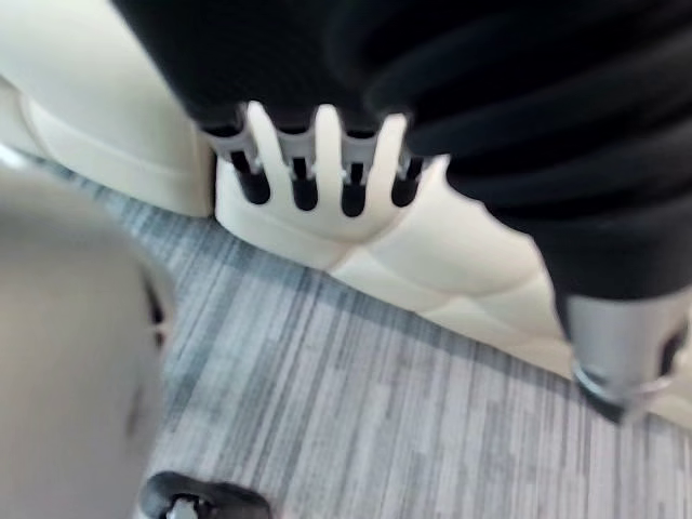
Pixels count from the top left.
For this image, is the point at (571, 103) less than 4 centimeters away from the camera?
No.
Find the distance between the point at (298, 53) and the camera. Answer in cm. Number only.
5.7
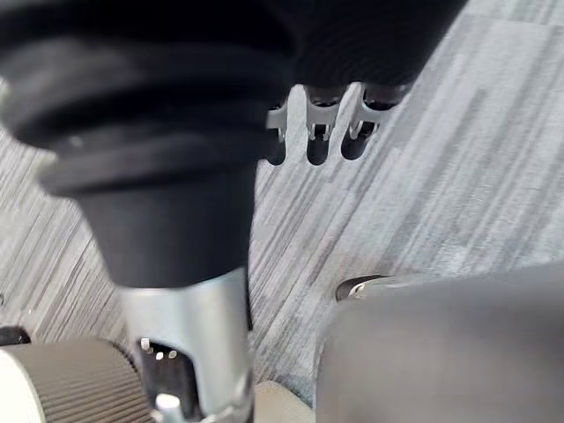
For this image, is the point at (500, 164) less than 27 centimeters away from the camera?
No.
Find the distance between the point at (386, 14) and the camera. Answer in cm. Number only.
6.3
